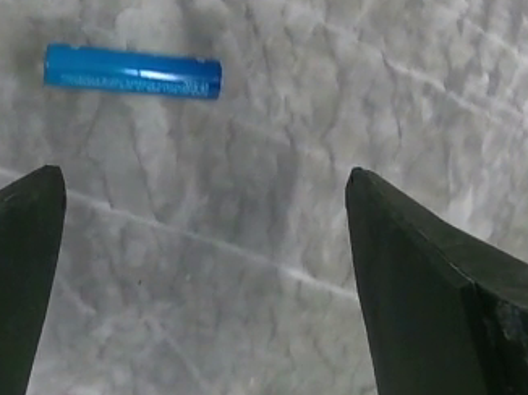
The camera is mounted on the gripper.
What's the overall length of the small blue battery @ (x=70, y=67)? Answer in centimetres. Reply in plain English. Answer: Taking its longest dimension, the small blue battery @ (x=70, y=67) measures about 4.2 centimetres.
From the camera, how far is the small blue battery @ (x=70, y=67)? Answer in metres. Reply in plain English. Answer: The camera is separated from the small blue battery @ (x=70, y=67) by 0.151 metres.
